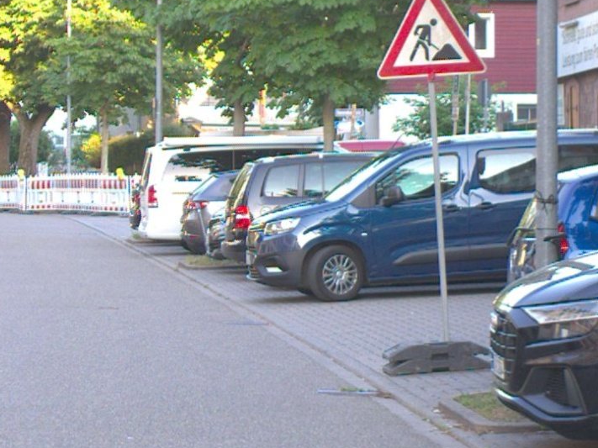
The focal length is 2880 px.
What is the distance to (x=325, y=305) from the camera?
30.9 meters

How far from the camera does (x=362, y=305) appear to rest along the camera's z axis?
3047 cm

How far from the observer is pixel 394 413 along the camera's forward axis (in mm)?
18680

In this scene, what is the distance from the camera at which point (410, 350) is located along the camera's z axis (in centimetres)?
2443

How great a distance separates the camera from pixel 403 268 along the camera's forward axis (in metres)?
32.6

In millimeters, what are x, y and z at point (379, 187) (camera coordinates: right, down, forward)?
(910, -413, 32547)

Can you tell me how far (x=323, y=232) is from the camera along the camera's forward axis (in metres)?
32.5

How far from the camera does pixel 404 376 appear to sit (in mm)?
21710

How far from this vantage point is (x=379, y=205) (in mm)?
32556

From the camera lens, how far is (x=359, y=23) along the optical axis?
140 ft
